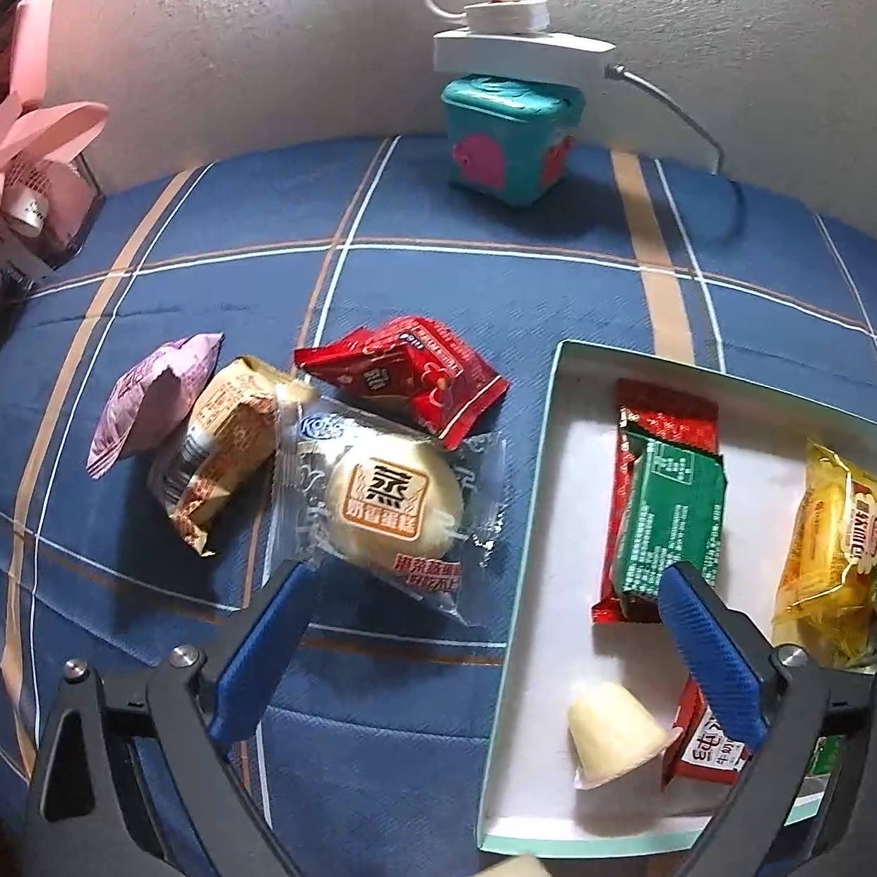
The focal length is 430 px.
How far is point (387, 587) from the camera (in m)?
0.185
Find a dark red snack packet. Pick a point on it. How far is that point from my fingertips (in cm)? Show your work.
Where the fingertips would meet: at (482, 556), depth ≈ 13.1 cm
Dark red snack packet: at (409, 365), depth ≈ 17.0 cm
Ahead = object depth − fingertip depth = 17.0 − 13.1 = 3.9 cm
Right of the fingertips ≈ -2.9 cm
Down from the fingertips ≈ -6.6 cm
Total distance = √(ahead² + right² + down²) = √(3.9² + (-2.9)² + (-6.6)²) = 8.2 cm
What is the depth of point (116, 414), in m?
0.138
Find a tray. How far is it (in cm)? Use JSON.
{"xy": [530, 808], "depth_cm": 14.7}
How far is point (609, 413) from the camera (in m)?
0.217
